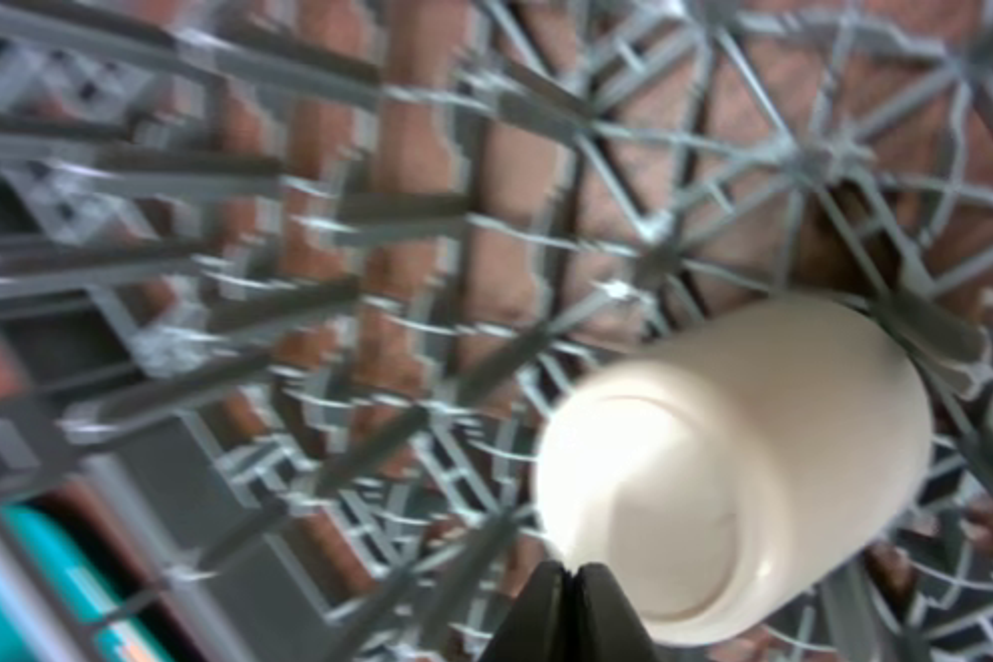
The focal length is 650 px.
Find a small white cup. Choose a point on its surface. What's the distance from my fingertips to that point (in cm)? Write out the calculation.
Where the fingertips would meet: at (568, 597), depth ≈ 9.5 cm
Small white cup: at (739, 444), depth ≈ 11.5 cm
Forward = object depth − fingertip depth = 11.5 − 9.5 = 2.0 cm
Right of the fingertips ≈ 3.0 cm
Down from the fingertips ≈ -2.0 cm
Straight-line distance = √(forward² + right² + down²) = √(2.0² + 3.0² + (-2.0)²) = 4.1 cm
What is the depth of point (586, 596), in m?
0.080
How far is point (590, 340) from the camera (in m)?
0.229
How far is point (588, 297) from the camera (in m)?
0.224
